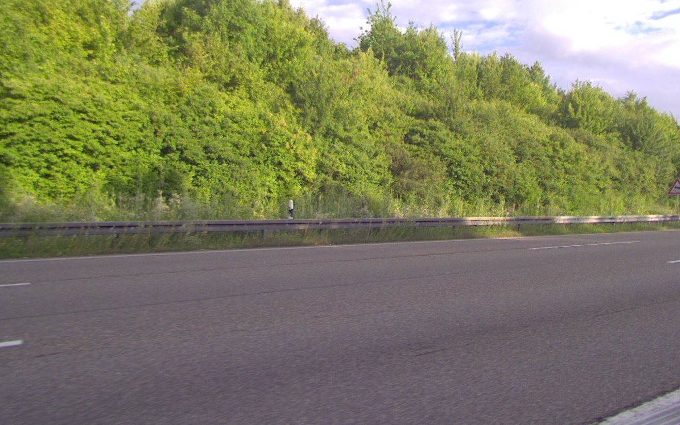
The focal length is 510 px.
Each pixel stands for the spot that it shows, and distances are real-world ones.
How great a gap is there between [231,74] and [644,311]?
999 inches

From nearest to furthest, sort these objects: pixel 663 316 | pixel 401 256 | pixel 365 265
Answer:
pixel 663 316 → pixel 365 265 → pixel 401 256

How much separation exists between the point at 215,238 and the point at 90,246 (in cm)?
309

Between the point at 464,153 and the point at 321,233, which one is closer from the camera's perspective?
the point at 321,233

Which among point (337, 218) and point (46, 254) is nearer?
point (46, 254)

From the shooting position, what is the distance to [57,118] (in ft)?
56.9

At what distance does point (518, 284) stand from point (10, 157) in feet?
53.9

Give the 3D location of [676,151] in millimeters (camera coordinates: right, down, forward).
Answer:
(32034, -5586, 47232)

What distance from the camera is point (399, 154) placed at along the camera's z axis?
25590mm

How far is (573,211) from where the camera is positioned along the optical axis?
28.7 metres

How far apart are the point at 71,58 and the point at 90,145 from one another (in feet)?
14.2

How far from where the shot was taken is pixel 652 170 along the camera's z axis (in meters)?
40.5

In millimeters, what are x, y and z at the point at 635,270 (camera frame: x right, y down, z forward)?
(5448, 1036, 9290)

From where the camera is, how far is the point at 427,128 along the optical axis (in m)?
26.0

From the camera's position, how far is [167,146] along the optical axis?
19.7m

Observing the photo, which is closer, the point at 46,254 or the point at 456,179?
the point at 46,254

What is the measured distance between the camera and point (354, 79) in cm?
2827

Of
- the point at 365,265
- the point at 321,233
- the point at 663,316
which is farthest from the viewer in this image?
the point at 321,233

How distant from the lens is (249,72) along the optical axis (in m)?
25.4

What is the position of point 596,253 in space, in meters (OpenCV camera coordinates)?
(5.97, 0.92, 11.75)

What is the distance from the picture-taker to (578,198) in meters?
30.5

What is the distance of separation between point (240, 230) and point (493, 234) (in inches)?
366

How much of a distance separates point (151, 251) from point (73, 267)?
8.83ft
